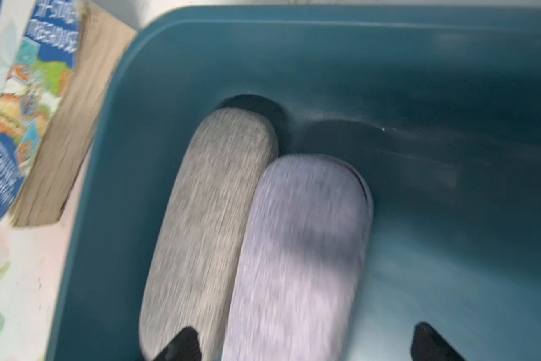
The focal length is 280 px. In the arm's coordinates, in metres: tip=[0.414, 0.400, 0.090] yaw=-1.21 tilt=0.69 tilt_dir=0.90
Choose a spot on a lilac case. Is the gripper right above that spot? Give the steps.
Lilac case: at (297, 263)
Going straight down, the gripper lands at: (329, 301)
Offset right in the picture ≈ -0.015 m
Offset up in the picture ≈ 0.015 m
Picture right, in the arm's axes = (cos(yaw), sin(yaw)) = (cos(-1.21), sin(-1.21)) = (0.353, -0.936)
Picture up, in the arm's axes = (-sin(yaw), cos(yaw)) = (0.936, 0.353)
Move = offset right × picture right + offset up × picture up = -0.015 × (0.353, -0.936) + 0.015 × (0.936, 0.353) = (0.009, 0.019) m
New position = tip + move = (0.414, 0.400) + (0.009, 0.019) = (0.423, 0.419) m
Length of the move = √(0.009² + 0.019²) = 0.021 m
Lined up (within 0.02 m)? 0.021 ≥ 0.02, so no
